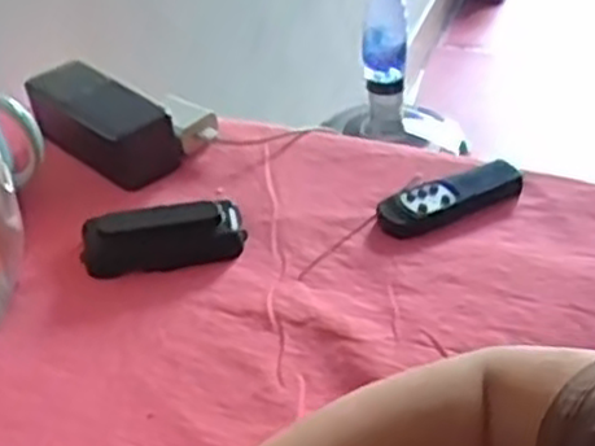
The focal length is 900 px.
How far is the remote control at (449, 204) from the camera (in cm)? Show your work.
Edge pixels: (379, 225), (521, 172)
Actual span parallel to the image plane ≈ 11.0 cm
Span in the image = sqrt((521 - 379)^2 + (225 - 172)^2) = 152 px
Distance from the camera = focal length * actual span / span in the image = 900 * 11.0 / 152 = 65.1 cm
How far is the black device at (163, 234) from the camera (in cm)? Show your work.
Edge pixels: (80, 253), (247, 232)
Actual span parallel to the image plane ≈ 11.4 cm
Span in the image = sqrt((247 - 80)^2 + (253 - 232)^2) = 168 px
Distance from the camera = focal length * actual span / span in the image = 900 * 11.4 / 168 = 61.1 cm
